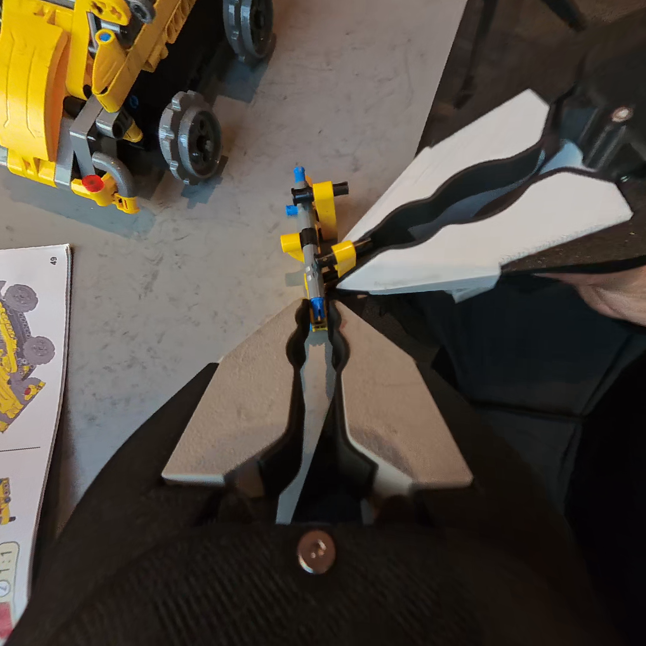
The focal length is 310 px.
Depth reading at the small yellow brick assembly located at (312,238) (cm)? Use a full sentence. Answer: The small yellow brick assembly located at (312,238) is at a depth of 13.5 centimeters.
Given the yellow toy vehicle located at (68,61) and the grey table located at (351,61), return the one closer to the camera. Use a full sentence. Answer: Comparing how far the yellow toy vehicle located at (68,61) and the grey table located at (351,61) are from the camera, the nearer is the yellow toy vehicle.
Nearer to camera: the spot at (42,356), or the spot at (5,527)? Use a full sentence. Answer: Comparing the spot at (42,356) and the spot at (5,527), the smaller distance from the camera belongs to the spot at (5,527).
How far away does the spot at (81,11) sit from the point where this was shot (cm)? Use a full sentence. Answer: In this image, the depth of the spot at (81,11) is roughly 13.1 centimeters.
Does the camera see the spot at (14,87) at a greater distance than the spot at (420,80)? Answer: No.
